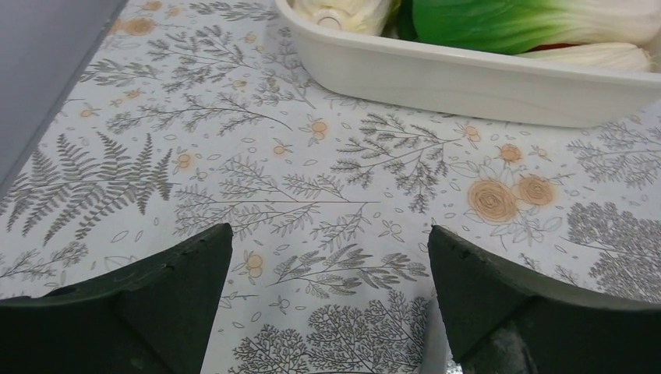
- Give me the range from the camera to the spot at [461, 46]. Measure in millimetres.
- approximately 292 mm
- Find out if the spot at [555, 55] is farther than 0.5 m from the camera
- no
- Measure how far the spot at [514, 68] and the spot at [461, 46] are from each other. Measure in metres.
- approximately 0.073 m
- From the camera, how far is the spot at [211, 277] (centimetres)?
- approximately 12.6 cm
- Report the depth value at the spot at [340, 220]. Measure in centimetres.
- approximately 25.5 cm
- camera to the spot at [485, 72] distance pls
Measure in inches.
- approximately 9.6 in
